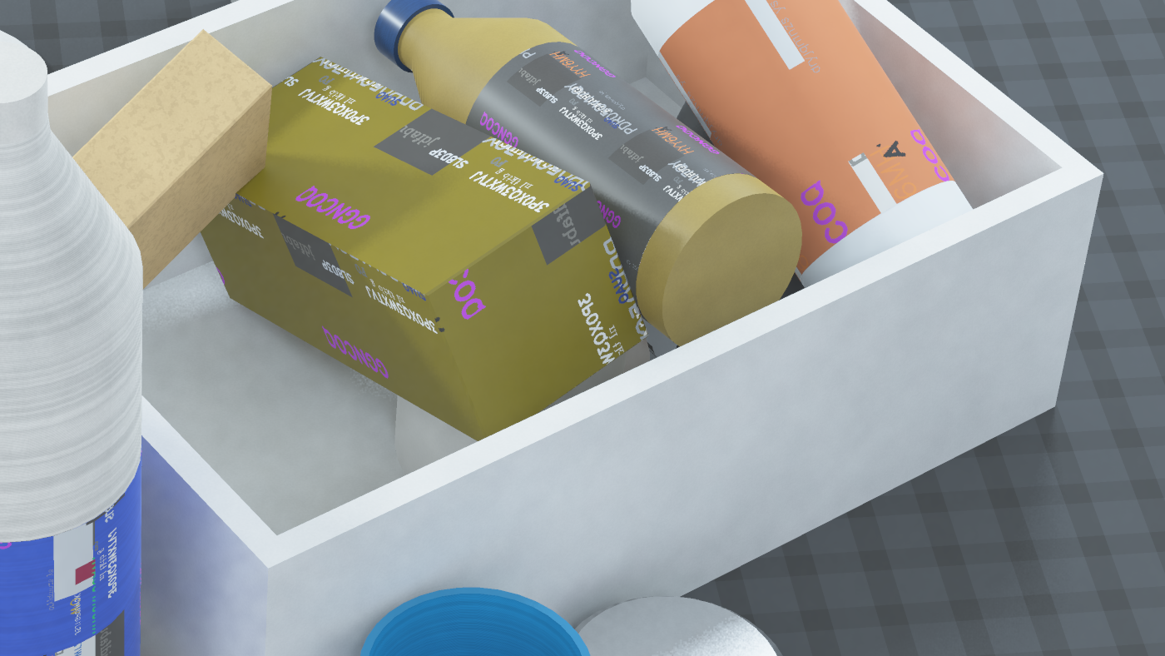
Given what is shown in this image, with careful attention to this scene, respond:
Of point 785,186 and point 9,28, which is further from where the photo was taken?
point 9,28

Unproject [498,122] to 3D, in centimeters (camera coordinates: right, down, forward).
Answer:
(-3.1, -7.6, 152.9)

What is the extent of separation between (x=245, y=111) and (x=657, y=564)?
22.4 centimetres

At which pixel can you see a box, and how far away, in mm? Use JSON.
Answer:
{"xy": [181, 149], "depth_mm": 1471}

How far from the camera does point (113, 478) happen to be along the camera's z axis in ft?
4.33

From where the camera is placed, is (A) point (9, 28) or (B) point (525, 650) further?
(A) point (9, 28)

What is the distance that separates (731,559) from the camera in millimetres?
1543

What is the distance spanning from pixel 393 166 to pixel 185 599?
192 millimetres

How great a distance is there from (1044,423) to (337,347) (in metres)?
0.29

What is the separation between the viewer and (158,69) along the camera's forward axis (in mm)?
1566

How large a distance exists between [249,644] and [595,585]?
0.503 feet

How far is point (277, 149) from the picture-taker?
155.9cm

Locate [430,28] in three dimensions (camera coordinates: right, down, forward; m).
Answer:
(-0.058, -0.115, 1.586)

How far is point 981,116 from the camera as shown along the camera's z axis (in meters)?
1.58

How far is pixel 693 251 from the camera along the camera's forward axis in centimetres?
146.9

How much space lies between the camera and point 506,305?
1456 mm

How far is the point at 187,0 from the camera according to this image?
1.78 metres

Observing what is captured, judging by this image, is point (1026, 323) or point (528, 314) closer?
point (528, 314)
